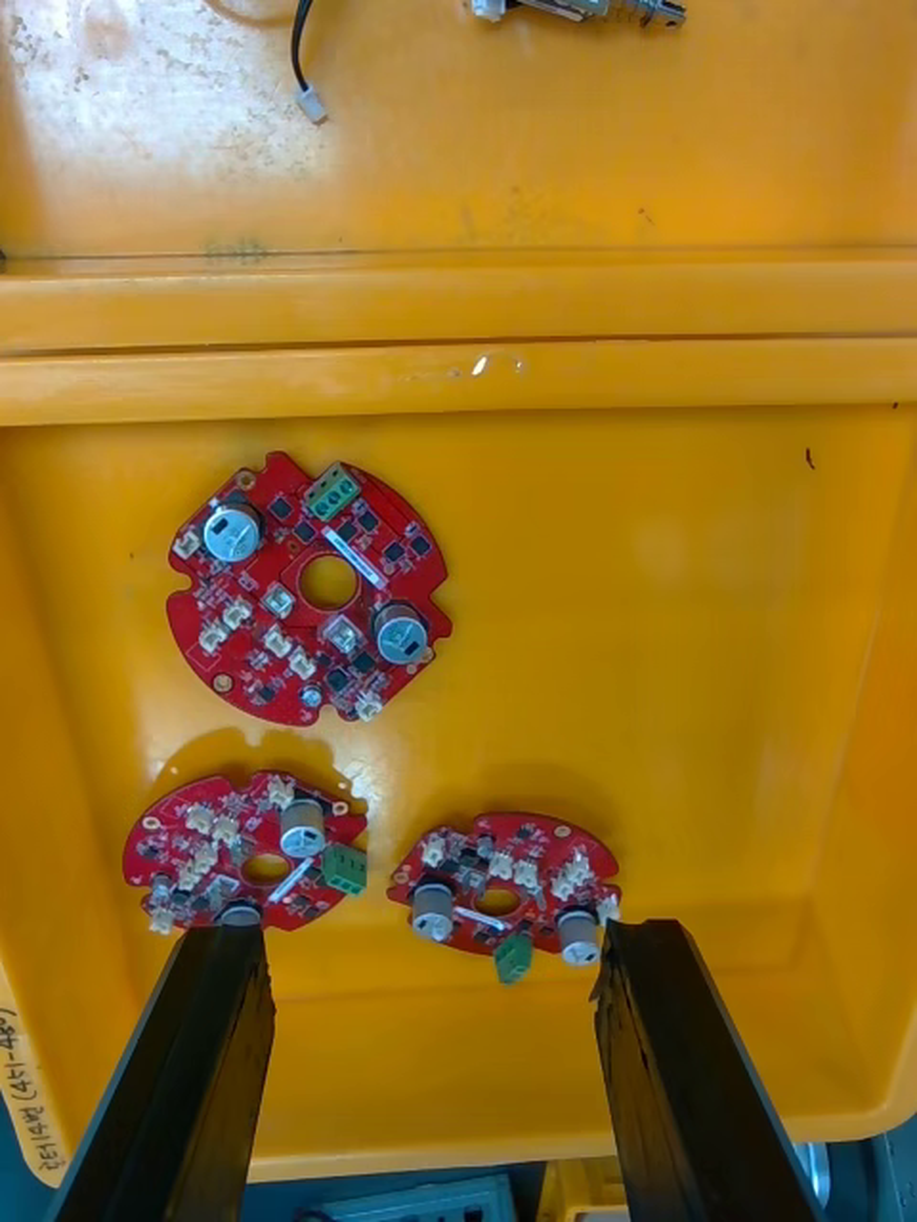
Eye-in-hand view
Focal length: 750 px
1. Please, the length of the silver cylindrical component at (430, 909)?
approx. 0.9 inches
2. Teleop here, how wide is the green terminal block at (335, 489) so I can set the jaws?
approx. 0.6 inches
3. Find the depth of the green terminal block at (335, 489).
approx. 9.3 inches
4. Teleop here, how wide is the silver cylindrical component at (430, 909) so I can set the jaws?
approx. 0.6 inches
5. How far back from the lens is the silver cylindrical component at (430, 909)?
approx. 11.8 inches
